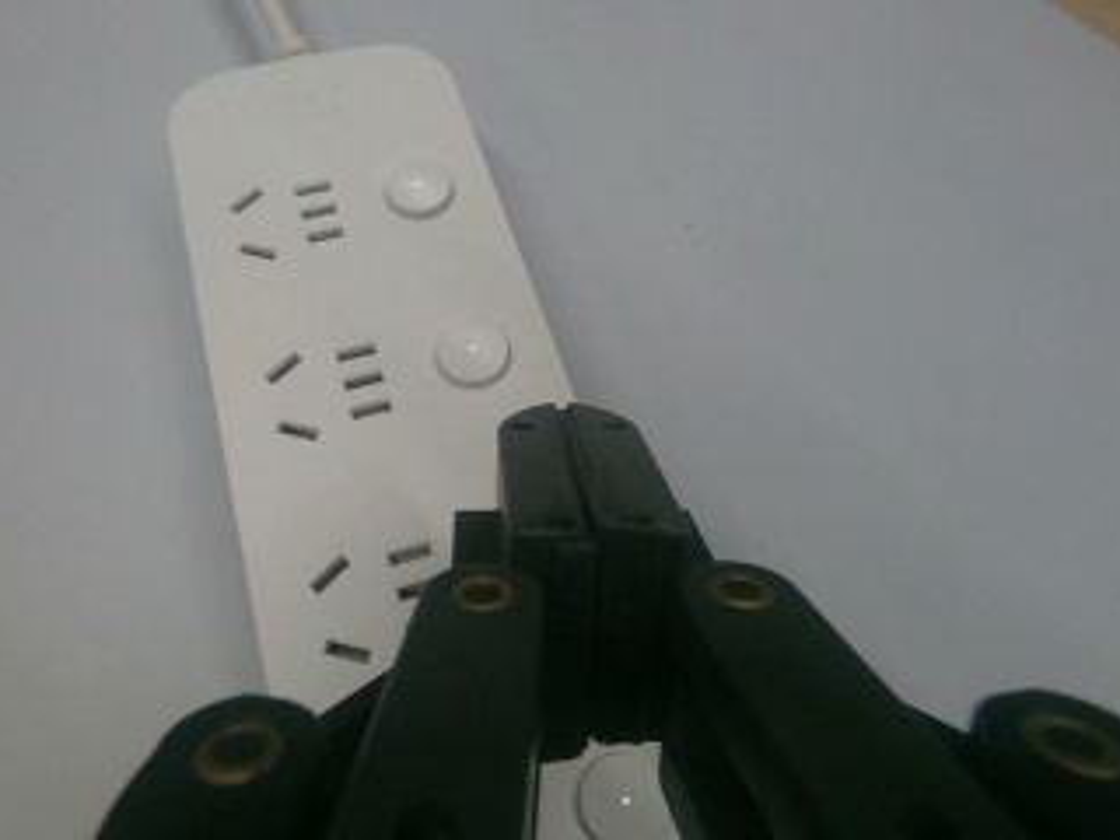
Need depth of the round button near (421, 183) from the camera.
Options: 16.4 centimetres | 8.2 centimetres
16.4 centimetres
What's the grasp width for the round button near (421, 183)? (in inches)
0.6 inches
